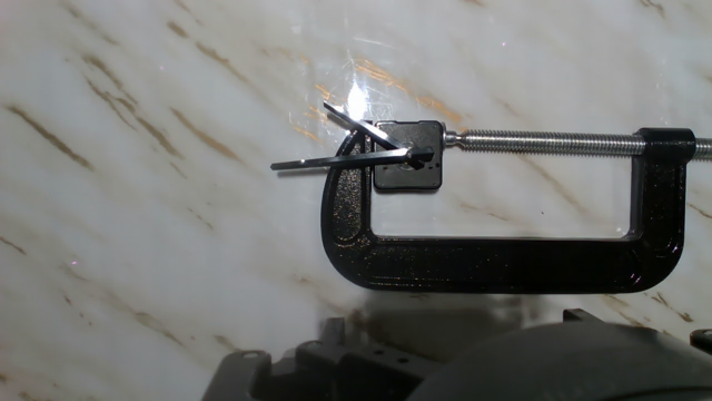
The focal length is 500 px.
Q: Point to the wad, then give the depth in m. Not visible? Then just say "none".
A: none
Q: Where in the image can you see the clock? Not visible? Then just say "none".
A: column 408, row 159
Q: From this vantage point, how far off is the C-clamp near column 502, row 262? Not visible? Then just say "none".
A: 0.418 m
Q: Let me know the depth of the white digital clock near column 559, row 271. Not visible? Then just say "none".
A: none
